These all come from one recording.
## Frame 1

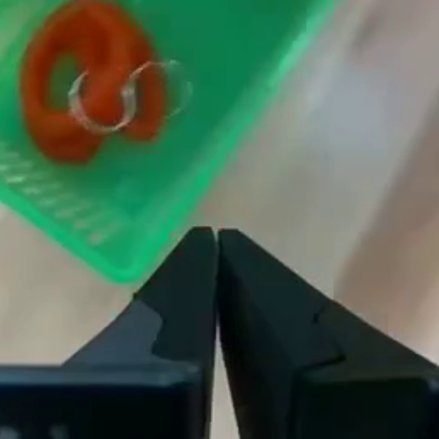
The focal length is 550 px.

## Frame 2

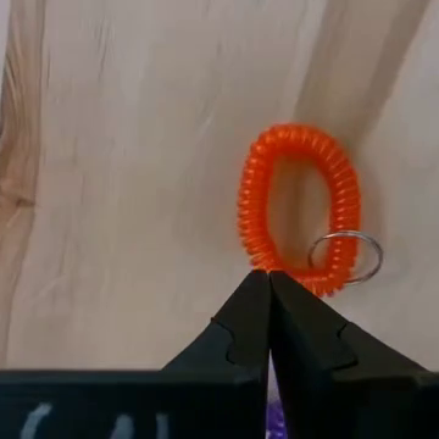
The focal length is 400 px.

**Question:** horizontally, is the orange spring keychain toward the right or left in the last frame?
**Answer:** Right.

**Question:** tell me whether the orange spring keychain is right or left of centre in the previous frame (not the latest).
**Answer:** Left.

